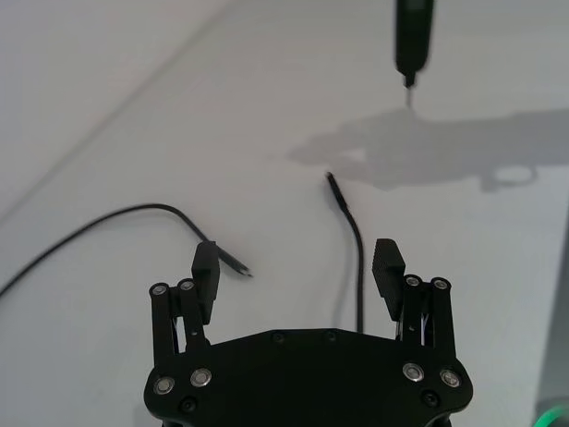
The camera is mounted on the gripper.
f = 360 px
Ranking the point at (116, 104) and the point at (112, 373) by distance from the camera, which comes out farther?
The point at (116, 104) is the more distant one.
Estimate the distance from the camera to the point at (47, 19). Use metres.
0.400 meters or so.
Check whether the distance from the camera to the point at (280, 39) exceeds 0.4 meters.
Yes.
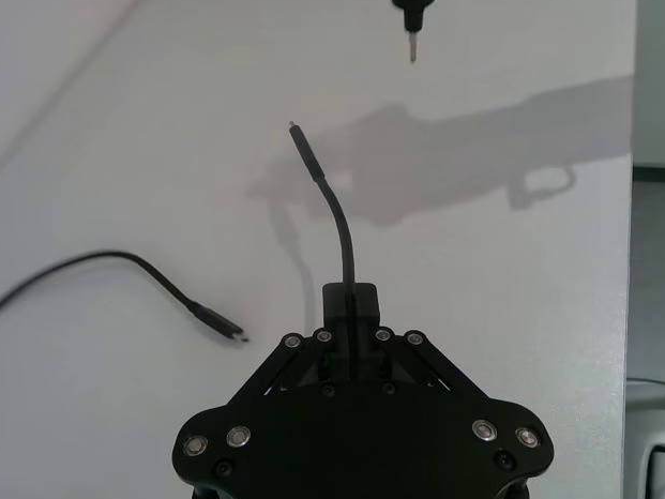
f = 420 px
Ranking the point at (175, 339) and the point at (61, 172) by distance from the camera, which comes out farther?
The point at (61, 172) is the more distant one.
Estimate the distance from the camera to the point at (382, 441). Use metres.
0.098 meters or so.
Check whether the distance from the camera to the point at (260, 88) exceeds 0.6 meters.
No.
